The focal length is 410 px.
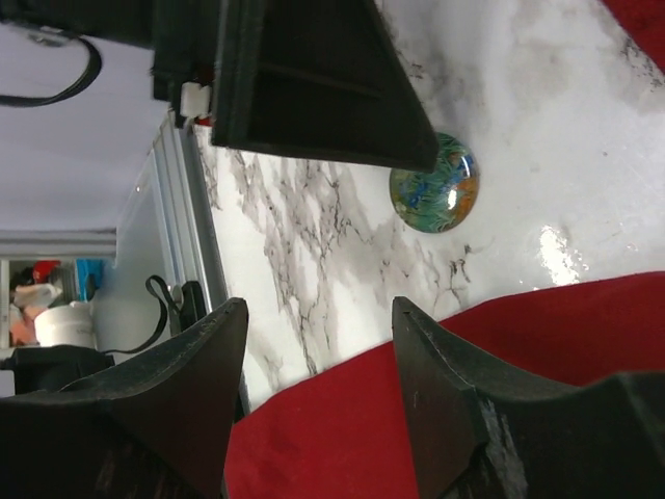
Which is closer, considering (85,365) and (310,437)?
(310,437)

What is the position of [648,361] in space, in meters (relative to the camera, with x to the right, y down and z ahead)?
(0.092, 0.032, 0.118)

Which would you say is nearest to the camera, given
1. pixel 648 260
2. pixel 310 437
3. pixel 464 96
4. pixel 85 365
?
pixel 648 260

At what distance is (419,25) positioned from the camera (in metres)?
0.188

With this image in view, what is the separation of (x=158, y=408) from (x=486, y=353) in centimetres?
6.9

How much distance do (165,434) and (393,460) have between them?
5.96 inches

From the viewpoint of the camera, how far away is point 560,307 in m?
0.137

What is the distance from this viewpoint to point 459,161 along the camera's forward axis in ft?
0.553

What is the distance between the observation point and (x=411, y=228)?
18.7cm

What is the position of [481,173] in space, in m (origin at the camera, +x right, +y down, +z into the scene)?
(0.059, -0.032, 0.164)

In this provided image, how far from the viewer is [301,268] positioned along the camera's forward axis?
260 millimetres

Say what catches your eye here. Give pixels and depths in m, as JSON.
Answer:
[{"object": "brooch", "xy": [435, 197], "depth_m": 0.175}]

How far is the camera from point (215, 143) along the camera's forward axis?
4.51 inches

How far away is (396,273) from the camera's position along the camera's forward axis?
200 mm

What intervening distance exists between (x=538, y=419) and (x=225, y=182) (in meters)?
0.328

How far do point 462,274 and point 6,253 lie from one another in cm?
61.7

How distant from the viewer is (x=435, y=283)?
7.18 inches

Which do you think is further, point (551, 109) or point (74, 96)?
point (74, 96)
